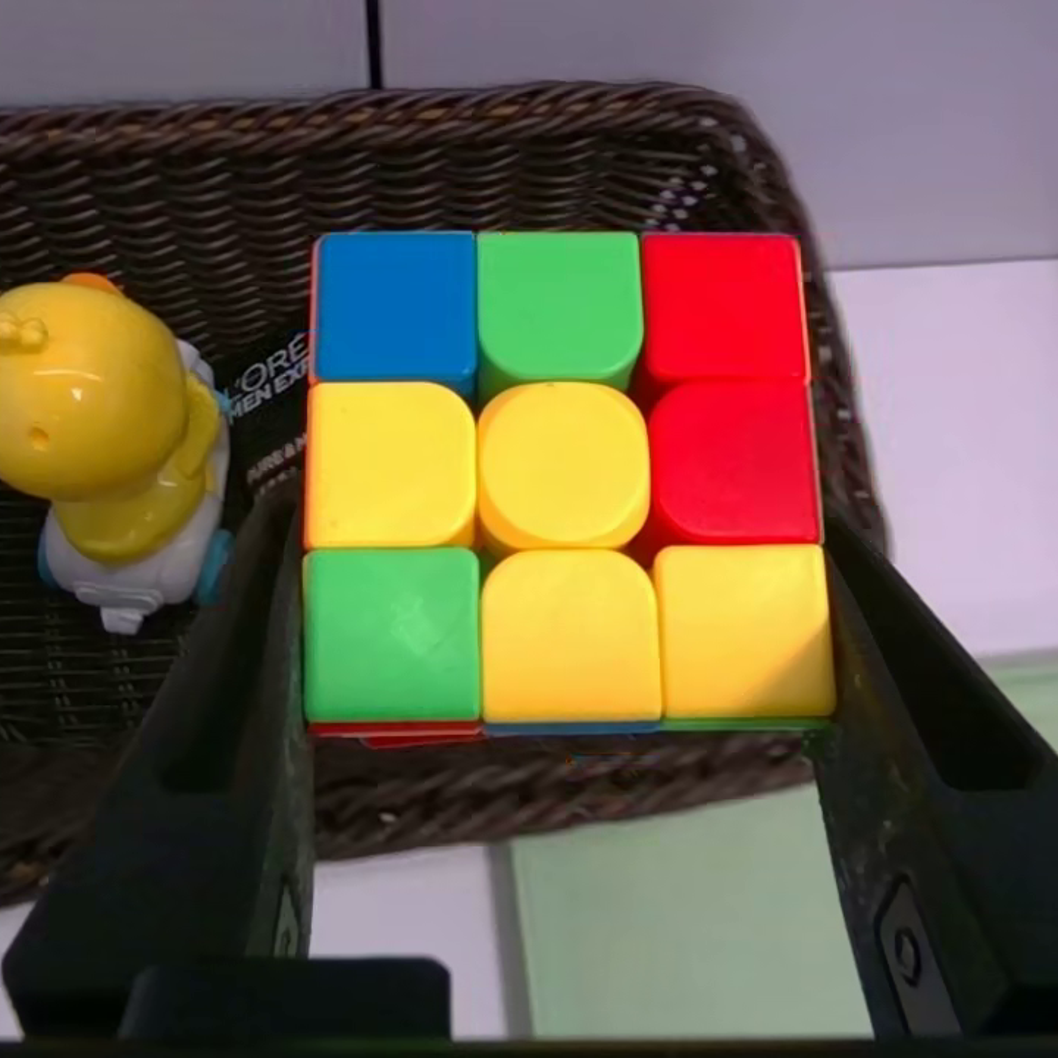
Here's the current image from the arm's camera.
Which is further into the scene, the black squeeze tube at (274, 404) or the yellow duck toy at (97, 426)? -> black squeeze tube
Compared to 4.1 centimeters, is the multicoloured puzzle cube at (562, 476) wider? -> yes
